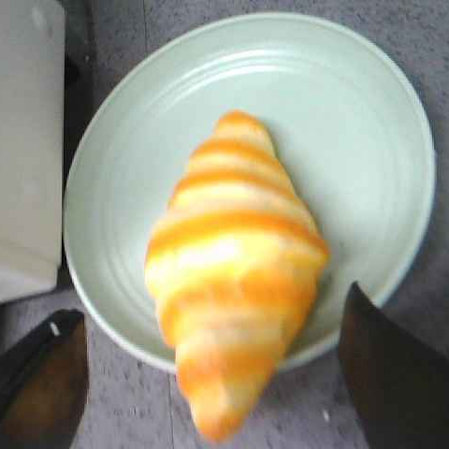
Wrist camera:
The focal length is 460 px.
What translation, sideways and vertical only, points the jaws at the plate near (341, 112) in centimetres?
7.1 right and 3.4 up
Compute the distance between the fingertips and the bread near (238, 254). Report lengths in centimetres. Just the number.
6.7
If the gripper moves 40 centimetres in the direction it points, is it still short of the plate near (341, 112), or not?
no
